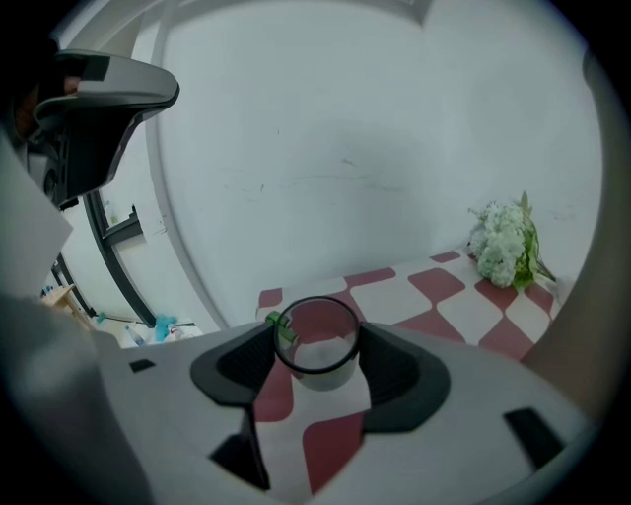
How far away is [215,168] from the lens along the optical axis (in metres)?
0.317

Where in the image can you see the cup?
(318, 344)

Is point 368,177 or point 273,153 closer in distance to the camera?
point 273,153

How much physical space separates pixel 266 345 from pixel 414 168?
56.0 cm

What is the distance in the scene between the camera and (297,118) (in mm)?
298

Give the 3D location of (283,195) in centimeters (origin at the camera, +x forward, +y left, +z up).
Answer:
(37.9, 9.0, 14.9)

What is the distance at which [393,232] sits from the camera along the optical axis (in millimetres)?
473

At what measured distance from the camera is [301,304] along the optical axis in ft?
0.321

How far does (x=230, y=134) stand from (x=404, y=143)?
0.488m

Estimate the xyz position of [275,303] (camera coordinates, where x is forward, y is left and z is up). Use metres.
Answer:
(0.194, 0.057, -0.072)

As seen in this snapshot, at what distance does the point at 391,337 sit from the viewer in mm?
64

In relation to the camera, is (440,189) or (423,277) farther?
(440,189)

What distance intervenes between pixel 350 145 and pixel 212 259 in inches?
21.08

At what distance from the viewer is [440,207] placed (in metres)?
0.458

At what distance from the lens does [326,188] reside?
1.273 ft

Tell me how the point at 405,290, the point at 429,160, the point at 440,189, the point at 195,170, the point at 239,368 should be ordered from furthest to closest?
the point at 440,189 → the point at 429,160 → the point at 195,170 → the point at 405,290 → the point at 239,368

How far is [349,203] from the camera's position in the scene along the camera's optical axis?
413 millimetres

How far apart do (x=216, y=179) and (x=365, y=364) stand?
1.549 feet
